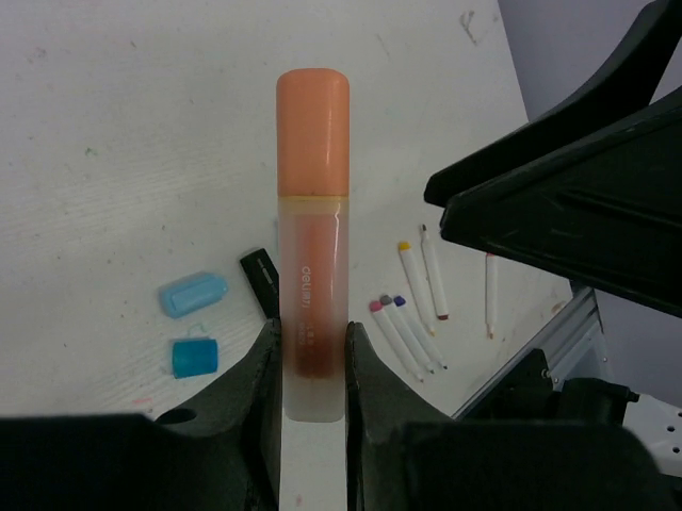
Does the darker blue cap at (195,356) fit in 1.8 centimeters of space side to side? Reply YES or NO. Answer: NO
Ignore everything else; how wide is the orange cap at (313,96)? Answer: 2.3 centimeters
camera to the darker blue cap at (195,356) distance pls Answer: 30.9 centimeters
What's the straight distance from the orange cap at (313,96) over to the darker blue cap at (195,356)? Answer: 24.2 centimeters
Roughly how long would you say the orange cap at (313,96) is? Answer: 3.9 centimeters
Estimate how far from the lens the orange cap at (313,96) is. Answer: 12.8 centimeters
